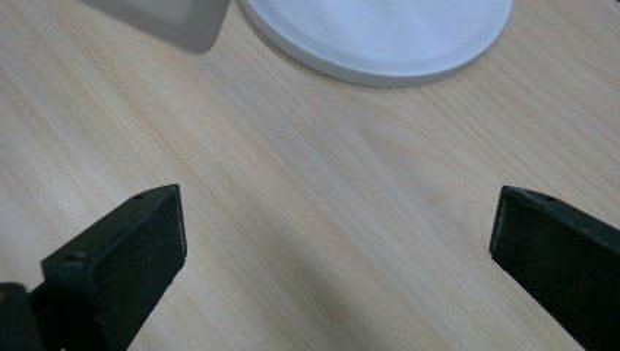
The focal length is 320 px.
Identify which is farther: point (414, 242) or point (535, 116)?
point (535, 116)

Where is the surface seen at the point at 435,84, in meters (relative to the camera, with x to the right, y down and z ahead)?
(0.085, -0.061, 0.213)

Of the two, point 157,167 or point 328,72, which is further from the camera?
point 328,72

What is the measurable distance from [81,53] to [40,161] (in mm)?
71

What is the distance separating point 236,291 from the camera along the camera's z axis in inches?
6.34

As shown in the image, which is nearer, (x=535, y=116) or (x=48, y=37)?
(x=48, y=37)

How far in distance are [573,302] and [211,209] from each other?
5.97 inches

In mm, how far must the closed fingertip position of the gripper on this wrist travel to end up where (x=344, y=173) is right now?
76

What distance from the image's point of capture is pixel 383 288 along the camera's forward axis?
0.17m

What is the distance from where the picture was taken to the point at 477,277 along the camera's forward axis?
0.18 meters

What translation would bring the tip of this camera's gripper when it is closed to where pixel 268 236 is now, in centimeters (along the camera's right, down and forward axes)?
(-3.1, 2.6, 5.9)

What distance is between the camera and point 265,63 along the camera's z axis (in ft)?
0.67

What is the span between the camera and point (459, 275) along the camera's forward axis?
177 millimetres

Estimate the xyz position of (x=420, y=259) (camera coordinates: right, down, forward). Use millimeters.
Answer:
(62, 47, 177)

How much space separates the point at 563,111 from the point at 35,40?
34.6 cm

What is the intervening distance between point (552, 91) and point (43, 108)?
1.071 ft

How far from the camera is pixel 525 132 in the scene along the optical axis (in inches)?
8.28

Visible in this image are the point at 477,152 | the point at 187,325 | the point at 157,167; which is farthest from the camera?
the point at 477,152

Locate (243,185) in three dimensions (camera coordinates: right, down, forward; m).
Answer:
(-0.037, 0.006, 0.178)

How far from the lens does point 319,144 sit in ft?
0.63

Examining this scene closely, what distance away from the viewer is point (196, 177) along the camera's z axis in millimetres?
176

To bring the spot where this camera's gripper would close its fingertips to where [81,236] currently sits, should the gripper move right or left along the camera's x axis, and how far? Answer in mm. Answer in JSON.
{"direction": "left", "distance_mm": 54}

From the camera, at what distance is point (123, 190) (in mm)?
170

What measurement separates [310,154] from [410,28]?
112 millimetres

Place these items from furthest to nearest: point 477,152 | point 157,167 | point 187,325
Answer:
point 477,152
point 157,167
point 187,325

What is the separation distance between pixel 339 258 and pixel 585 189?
16.8cm

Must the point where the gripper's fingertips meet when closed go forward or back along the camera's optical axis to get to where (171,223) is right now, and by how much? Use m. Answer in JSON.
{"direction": "back", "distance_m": 0.032}
